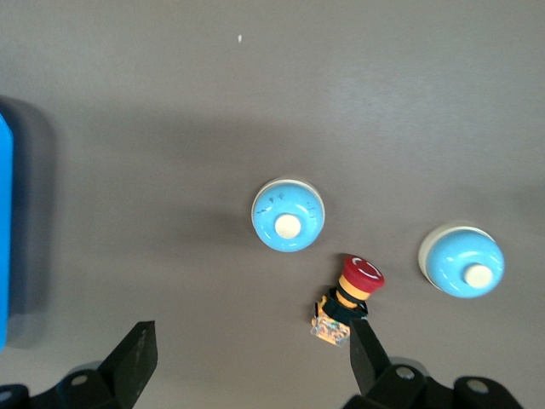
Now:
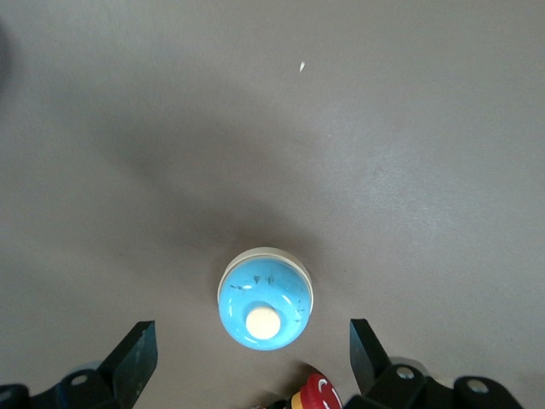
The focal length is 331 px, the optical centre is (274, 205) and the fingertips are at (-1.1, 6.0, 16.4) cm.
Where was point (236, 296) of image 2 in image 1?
[263, 218]
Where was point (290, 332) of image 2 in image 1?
[312, 227]
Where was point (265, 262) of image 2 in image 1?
[274, 187]
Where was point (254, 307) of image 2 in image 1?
[277, 218]
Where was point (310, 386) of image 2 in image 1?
[346, 264]
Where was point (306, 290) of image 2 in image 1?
[310, 193]
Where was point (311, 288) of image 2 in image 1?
[315, 192]
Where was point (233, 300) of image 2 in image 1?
[262, 221]
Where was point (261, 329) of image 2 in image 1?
[288, 231]
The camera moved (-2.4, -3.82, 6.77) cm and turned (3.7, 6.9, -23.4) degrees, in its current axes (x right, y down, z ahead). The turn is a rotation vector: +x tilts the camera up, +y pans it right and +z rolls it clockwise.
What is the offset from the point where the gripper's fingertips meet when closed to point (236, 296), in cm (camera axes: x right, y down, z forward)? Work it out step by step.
In image 1: (263, 218)
Lens distortion: small
Corrected for the turn = (263, 218) rotated by (-3.7, -6.9, 23.4) degrees = (215, 226)
Parallax in y = 226 - 296 = -70 px
Pixels from centre = 226 - 205 = 21 px
Depth = (focal length * move down - pixels from centre * move ahead) / parallax = (331 * (-3.82) - 21 * 6.77) / (-70) = (-1264.42 - 142.17) / (-70) = -1406.59 / (-70) = 20.1 cm
Right of the camera = (x - centre x) * depth / focal length = (236 - 274) * 20.1 / 331 = -2.3 cm
Down from the camera = (y - centre y) * depth / focal length = (296 - 205) * 20.1 / 331 = 5.5 cm
From the fingertips = (right, down, depth) - fingertips = (-2.3, 5.5, 20.1) - (-1.1, 6.0, 16.4) = (-1.2, -0.5, 3.7) cm
Between the fingers? no
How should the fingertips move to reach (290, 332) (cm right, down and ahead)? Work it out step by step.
In image 1: (312, 227)
Lens distortion: small
Corrected for the turn = (312, 227) rotated by (-3.7, -6.9, 23.4) degrees = (257, 253)
Parallax in y = 253 - 332 = -79 px
Pixels from centre = 253 - 205 = 48 px
Depth = (focal length * move down - pixels from centre * move ahead) / parallax = (331 * (-3.82) - 48 * 6.77) / (-79) = (-1264.42 - 324.96) / (-79) = -1589.38 / (-79) = 20.1 cm
Right of the camera = (x - centre x) * depth / focal length = (290 - 274) * 20.1 / 331 = 1.0 cm
Down from the camera = (y - centre y) * depth / focal length = (332 - 205) * 20.1 / 331 = 7.7 cm
From the fingertips = (right, down, depth) - fingertips = (1.0, 7.7, 20.1) - (-1.1, 6.0, 16.4) = (2.1, 1.7, 3.7) cm
Between the fingers? no
